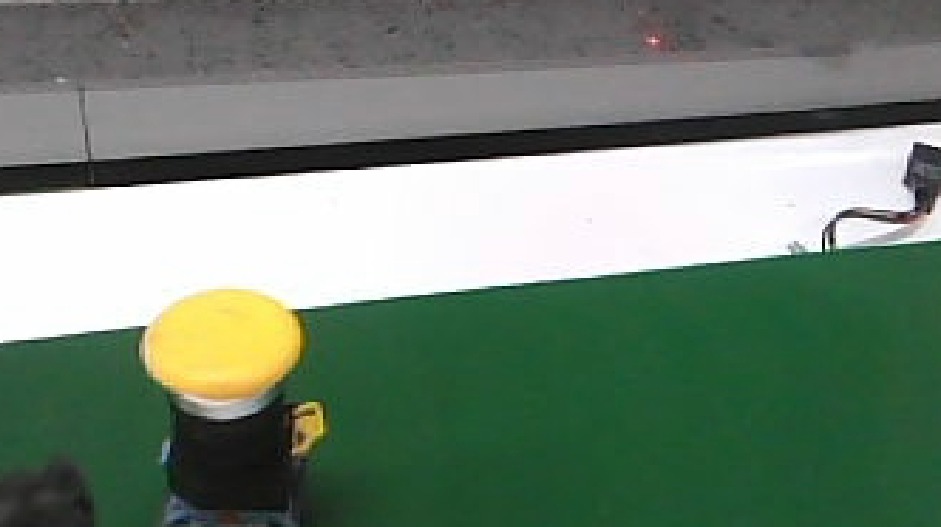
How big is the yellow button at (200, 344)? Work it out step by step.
Real size: about 3.9 cm
Endpoints: (143, 344), (301, 344)
Apparent size = 301 - 143 = 158 px
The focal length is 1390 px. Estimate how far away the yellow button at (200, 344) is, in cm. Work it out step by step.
Distance = focal length * real size / apparent size = 1390 * 3.9 / 158 = 34.3 cm
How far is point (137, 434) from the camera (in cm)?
41.7
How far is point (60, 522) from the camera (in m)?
0.103
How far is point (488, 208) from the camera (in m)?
0.641
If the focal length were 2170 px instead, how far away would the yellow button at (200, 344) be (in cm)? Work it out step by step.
Distance = focal length * real size / apparent size = 2170 * 3.9 / 158 = 53.6 cm
